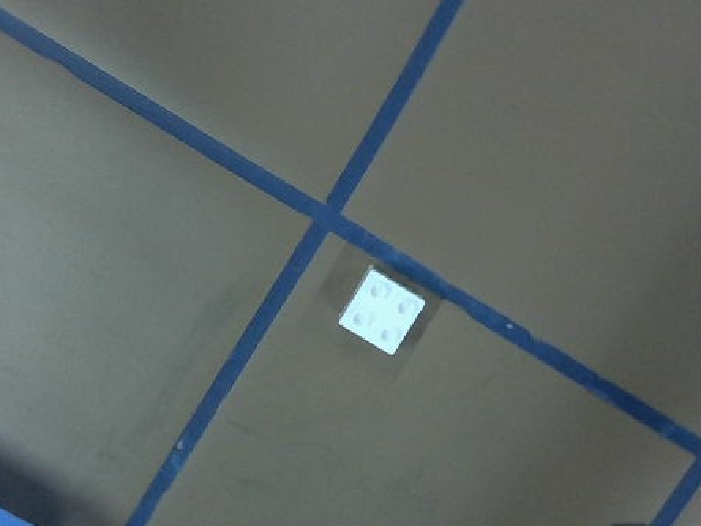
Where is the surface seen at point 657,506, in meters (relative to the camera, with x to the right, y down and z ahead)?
(0.161, 0.128, 0.388)

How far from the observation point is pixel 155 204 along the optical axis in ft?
1.238

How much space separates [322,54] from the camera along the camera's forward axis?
0.372 meters

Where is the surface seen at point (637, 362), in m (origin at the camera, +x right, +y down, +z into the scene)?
(0.148, 0.051, 0.382)

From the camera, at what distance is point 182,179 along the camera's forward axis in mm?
377

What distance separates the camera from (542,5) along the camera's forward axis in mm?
369

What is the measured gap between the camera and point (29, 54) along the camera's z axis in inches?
14.65

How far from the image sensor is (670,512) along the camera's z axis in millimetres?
389

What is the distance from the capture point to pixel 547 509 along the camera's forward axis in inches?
15.30

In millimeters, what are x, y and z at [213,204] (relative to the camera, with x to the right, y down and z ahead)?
(-70, -30, 377)

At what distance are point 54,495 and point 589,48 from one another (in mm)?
362

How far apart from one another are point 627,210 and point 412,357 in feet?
0.432

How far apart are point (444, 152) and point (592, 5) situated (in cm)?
10.1

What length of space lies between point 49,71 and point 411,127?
186mm

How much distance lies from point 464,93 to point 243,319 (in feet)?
0.529

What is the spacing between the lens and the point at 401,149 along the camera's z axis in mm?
375

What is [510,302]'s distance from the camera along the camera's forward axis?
1.248 ft

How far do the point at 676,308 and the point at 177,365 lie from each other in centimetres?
25.9
